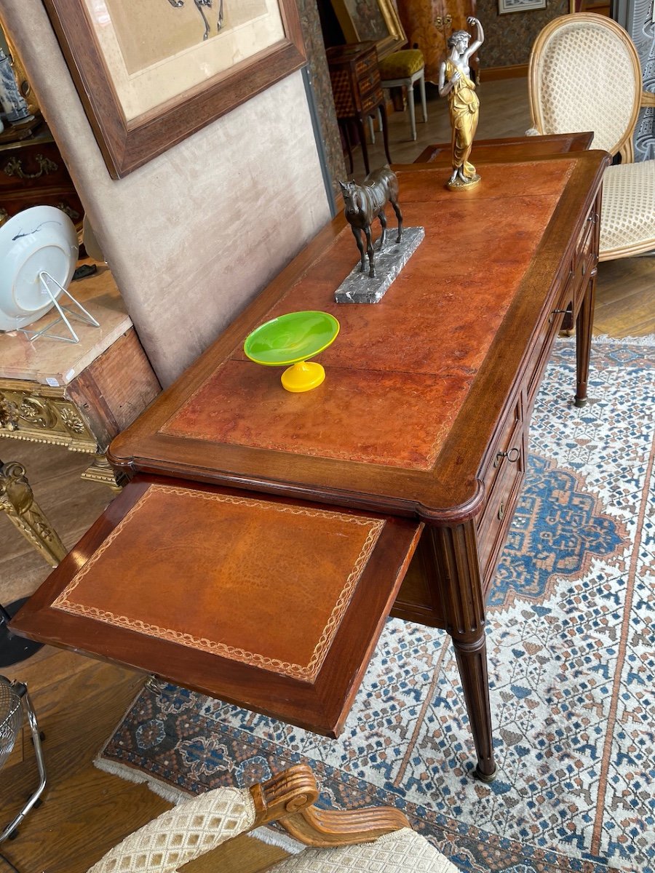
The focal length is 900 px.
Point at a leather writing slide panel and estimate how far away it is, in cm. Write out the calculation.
Position in the image: (228, 591)
Edge pixels: (44, 588), (393, 598)
Size in the image = √((393 - 44)² + (598 - 588)²) = 349 px
Actual size ≈ 59.7 cm
Depth = focal length × actual size / size in the image = 900 × 59.7 / 349 = 154.0 cm
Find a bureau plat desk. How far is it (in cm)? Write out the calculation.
Position in the image: (343, 461)
Edge pixels: (151, 671), (605, 156)
Size in the image = √((605 - 151)² + (671 - 156)²) = 687 px
Actual size ≈ 129.5 cm
Depth = focal length × actual size / size in the image = 900 × 129.5 / 687 = 169.7 cm
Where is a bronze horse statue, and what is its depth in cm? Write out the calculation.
Position in the image: (371, 209)
Edge pixels: (362, 271), (375, 169)
Size in the image = √((375 - 362)² + (271 - 169)²) = 103 px
Actual size ≈ 22.8 cm
Depth = focal length × actual size / size in the image = 900 × 22.8 / 103 = 199.2 cm
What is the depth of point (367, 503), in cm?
157.9
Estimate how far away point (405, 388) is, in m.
1.77
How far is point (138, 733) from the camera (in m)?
2.30
